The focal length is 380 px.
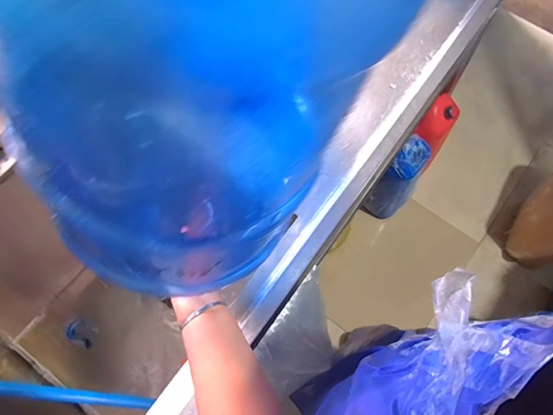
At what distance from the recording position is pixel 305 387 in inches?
40.04

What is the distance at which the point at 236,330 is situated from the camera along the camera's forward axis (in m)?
0.440

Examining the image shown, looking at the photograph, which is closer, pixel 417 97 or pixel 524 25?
pixel 417 97

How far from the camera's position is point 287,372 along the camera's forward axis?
87.2cm

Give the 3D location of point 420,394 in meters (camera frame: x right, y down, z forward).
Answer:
(0.111, 0.144, 0.275)

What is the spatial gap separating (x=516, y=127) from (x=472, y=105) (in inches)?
8.72

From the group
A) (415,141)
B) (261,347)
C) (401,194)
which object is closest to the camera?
(261,347)

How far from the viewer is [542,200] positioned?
1226 millimetres

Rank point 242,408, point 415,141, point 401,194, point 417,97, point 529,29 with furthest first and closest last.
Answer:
point 529,29 → point 401,194 → point 415,141 → point 417,97 → point 242,408

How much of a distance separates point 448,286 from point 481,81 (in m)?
1.680

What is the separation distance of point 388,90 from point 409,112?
0.217 ft

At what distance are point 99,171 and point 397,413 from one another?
0.360 metres

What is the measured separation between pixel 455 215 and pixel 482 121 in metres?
0.504

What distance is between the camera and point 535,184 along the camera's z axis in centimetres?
150.0

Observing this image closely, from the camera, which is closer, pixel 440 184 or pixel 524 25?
pixel 440 184

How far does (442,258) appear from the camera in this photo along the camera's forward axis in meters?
1.526

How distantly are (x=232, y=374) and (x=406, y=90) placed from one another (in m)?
0.558

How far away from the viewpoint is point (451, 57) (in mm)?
692

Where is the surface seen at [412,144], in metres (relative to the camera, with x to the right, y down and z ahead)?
(0.419, -0.191, 1.144)

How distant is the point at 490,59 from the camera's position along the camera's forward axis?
1687 mm

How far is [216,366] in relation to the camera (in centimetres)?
40.7

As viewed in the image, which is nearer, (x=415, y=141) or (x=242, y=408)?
(x=242, y=408)

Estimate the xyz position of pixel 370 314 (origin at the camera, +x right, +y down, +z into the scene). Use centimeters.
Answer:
(42.6, 48.2, 165.2)
